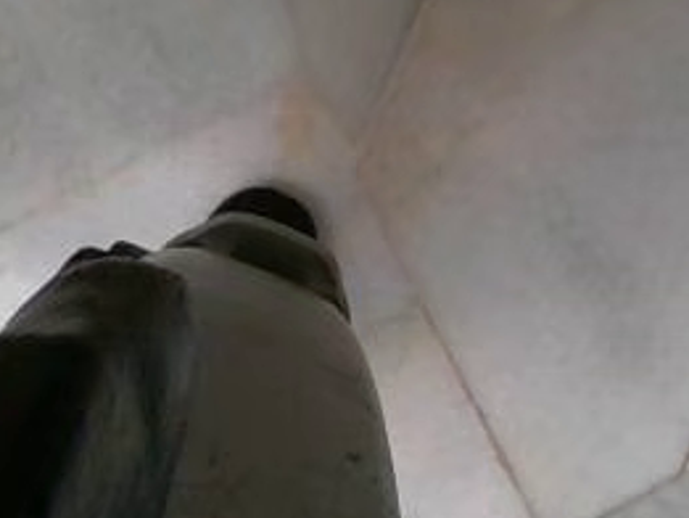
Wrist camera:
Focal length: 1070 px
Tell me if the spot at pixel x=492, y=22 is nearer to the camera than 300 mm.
no

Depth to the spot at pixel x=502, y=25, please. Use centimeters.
The camera is 60.1 cm from the spot at pixel x=502, y=25.

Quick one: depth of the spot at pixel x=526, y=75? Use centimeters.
I'd estimate 60.5 cm.

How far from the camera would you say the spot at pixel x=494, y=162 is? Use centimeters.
61.0 cm or so.

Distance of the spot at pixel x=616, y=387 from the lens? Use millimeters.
Depth: 625 mm.

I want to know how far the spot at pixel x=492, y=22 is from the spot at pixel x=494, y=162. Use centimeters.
Around 8.1 cm, point to point.

